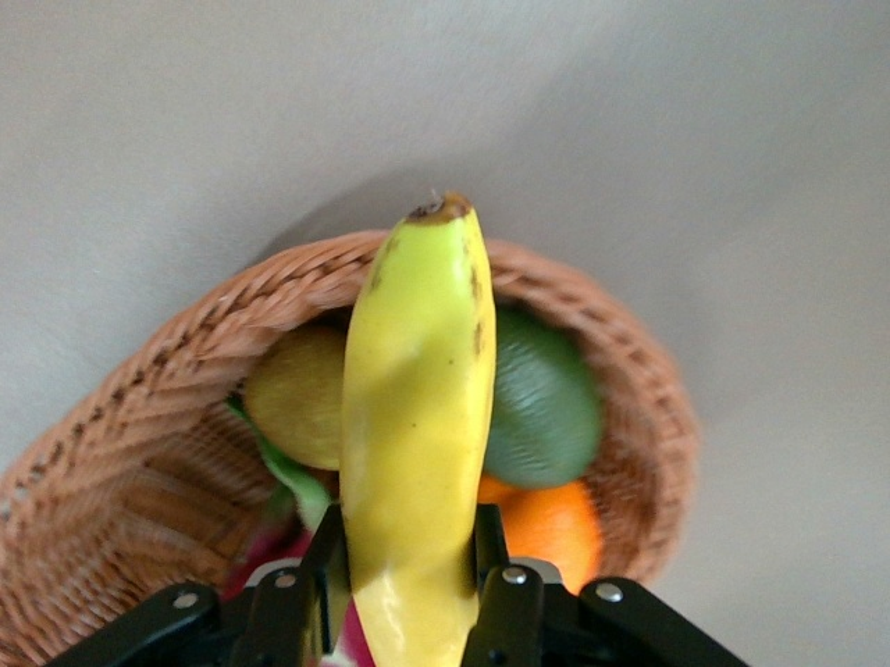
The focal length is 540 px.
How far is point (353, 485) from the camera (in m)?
0.138
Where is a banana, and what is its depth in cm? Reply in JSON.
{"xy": [419, 374], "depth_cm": 12.7}
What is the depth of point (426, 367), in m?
0.126
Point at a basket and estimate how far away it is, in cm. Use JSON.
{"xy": [141, 493], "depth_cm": 27.2}
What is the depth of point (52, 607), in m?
0.252
